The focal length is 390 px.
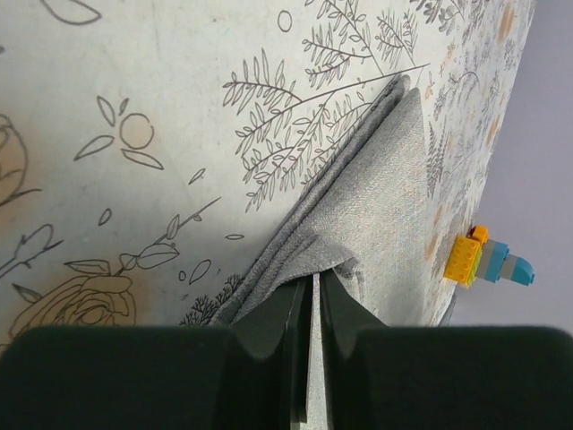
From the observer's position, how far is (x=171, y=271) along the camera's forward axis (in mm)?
102

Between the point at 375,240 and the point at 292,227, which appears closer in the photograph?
the point at 292,227

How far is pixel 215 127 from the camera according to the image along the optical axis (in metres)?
0.100

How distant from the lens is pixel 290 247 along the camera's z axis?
0.472 feet

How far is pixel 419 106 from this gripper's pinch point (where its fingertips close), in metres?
0.104

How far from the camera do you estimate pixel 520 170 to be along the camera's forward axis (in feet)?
2.168

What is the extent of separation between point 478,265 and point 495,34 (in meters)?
0.409

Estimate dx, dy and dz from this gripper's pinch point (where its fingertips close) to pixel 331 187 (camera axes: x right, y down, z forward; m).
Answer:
(0.009, -0.032, 0.010)

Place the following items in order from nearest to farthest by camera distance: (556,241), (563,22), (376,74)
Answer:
(376,74)
(563,22)
(556,241)

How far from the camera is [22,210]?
0.227 ft

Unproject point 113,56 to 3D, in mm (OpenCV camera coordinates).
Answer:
(-32, -29, 74)

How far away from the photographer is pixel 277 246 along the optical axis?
0.140 meters

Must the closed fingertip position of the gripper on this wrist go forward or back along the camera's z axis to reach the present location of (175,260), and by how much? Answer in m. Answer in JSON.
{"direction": "back", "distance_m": 0.047}

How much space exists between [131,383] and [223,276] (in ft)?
0.288

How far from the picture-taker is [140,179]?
3.41 inches

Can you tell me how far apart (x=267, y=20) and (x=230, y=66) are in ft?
0.059

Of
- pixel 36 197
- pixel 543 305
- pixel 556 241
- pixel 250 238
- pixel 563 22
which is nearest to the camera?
pixel 36 197

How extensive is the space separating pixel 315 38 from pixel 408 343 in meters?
0.110

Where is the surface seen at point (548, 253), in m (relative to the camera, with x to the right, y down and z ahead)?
(0.487, 0.071, 0.672)

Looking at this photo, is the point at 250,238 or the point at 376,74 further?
the point at 376,74

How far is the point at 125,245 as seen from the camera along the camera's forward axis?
3.47 inches

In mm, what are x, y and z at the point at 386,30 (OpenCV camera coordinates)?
(43, -79, 163)

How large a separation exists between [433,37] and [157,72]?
18.7cm

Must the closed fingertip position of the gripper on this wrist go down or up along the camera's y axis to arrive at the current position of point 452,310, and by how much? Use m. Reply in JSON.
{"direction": "down", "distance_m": 0.191}

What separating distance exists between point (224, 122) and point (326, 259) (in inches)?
2.52

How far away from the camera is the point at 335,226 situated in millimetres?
161

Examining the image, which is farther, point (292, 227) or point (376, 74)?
point (376, 74)
